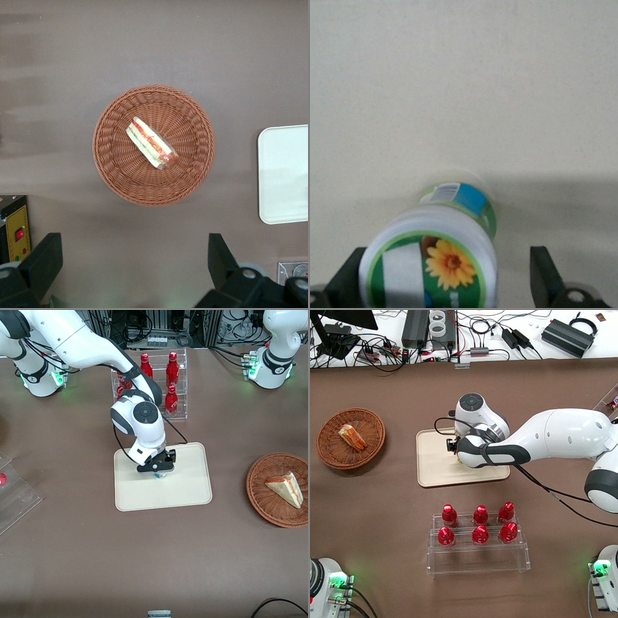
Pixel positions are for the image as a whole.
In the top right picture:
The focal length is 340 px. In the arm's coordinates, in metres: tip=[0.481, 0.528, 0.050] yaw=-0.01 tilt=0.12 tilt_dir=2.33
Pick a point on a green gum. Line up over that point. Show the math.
Green gum: pixel (434, 279)
Going straight down, the gripper lands at: (452, 255)
Error right in the picture ≈ -0.001 m
Error up in the picture ≈ 0.004 m
Picture right, in the arm's axes = (cos(yaw), sin(yaw)) = (cos(-0.01), sin(-0.01)) = (1.000, -0.010)
Picture up, in the arm's axes = (-sin(yaw), cos(yaw)) = (0.010, 1.000)
Move = error right × picture right + error up × picture up = -0.001 × (1.000, -0.010) + 0.004 × (0.010, 1.000) = (-0.001, 0.004) m
New position = tip + move = (0.481, 0.528) + (-0.001, 0.004) = (0.480, 0.532) m
Distance to move = √((-0.001)² + 0.004²) = 0.004 m
Lined up before the move (within 0.02 m)? 0.004 < 0.02, so yes
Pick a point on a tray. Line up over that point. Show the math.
Tray: pixel (323, 105)
Going straight down, the gripper lands at: (452, 255)
Error right in the picture ≈ -0.091 m
Error up in the picture ≈ 0.075 m
Picture right, in the arm's axes = (cos(yaw), sin(yaw)) = (cos(-0.01), sin(-0.01)) = (1.000, -0.010)
Picture up, in the arm's axes = (-sin(yaw), cos(yaw)) = (0.010, 1.000)
Move = error right × picture right + error up × picture up = -0.091 × (1.000, -0.010) + 0.075 × (0.010, 1.000) = (-0.090, 0.076) m
New position = tip + move = (0.481, 0.528) + (-0.090, 0.076) = (0.391, 0.604) m
Distance to move = √((-0.090)² + 0.076²) = 0.118 m
Lined up before the move (within 0.02 m)? 0.118 ≥ 0.02, so no
